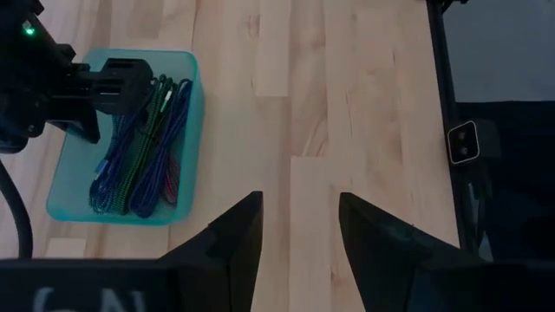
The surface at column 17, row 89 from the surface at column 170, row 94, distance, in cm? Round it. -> 15 cm
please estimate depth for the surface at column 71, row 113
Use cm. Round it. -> 25 cm
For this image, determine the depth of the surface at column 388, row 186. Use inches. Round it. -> 14 in
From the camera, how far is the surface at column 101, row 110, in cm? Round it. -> 23 cm
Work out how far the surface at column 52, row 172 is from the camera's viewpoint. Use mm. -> 334 mm
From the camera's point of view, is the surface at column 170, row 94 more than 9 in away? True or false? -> true
